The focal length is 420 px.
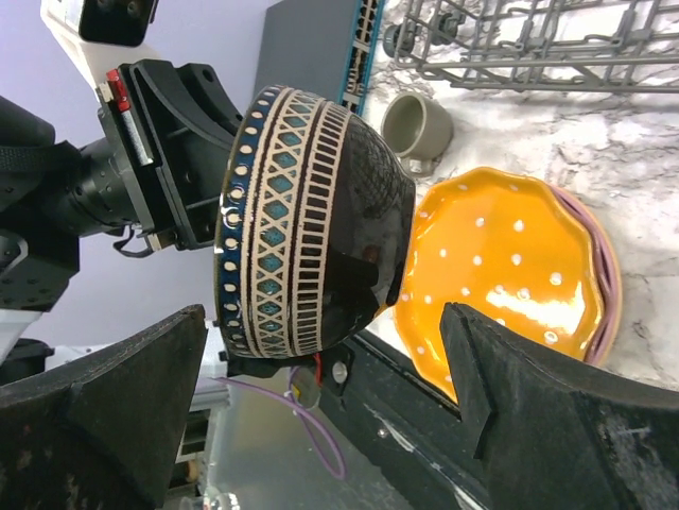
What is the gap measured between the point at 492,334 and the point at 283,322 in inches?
2.52

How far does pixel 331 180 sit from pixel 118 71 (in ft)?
0.497

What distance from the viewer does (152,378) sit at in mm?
107

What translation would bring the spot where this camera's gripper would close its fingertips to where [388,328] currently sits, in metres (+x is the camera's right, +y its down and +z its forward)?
(0.062, 0.067, 0.358)

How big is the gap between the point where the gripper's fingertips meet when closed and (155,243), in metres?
0.120

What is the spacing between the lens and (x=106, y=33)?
0.214m

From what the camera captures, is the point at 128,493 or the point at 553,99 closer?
the point at 128,493

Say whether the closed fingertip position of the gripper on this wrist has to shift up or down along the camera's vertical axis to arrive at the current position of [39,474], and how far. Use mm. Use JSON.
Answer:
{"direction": "down", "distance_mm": 17}

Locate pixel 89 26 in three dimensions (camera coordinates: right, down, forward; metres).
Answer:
(-0.127, -0.116, 0.206)

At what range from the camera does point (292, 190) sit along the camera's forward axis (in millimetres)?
124

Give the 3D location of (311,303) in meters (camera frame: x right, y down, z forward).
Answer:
(-0.010, 0.014, 0.133)

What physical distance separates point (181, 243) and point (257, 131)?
12.6cm

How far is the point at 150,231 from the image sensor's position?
22.2 cm

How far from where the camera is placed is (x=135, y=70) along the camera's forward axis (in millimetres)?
207

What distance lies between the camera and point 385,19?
0.544 meters

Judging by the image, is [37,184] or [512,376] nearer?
[512,376]

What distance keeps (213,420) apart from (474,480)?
70.7cm

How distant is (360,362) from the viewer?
0.547 metres

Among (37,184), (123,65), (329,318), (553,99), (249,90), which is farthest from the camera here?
(249,90)

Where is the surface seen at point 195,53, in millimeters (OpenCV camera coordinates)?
(-250, -347, 701)

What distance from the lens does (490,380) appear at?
0.108m

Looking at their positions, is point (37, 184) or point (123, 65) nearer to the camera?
point (123, 65)

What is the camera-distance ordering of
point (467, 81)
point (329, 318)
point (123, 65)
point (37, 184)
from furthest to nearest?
1. point (467, 81)
2. point (37, 184)
3. point (123, 65)
4. point (329, 318)

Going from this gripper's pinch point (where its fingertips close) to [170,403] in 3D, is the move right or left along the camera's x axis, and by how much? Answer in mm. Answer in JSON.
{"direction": "left", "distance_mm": 43}

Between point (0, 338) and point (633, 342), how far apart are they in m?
0.495

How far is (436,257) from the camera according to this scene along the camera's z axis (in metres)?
0.390

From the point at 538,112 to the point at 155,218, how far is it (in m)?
0.330
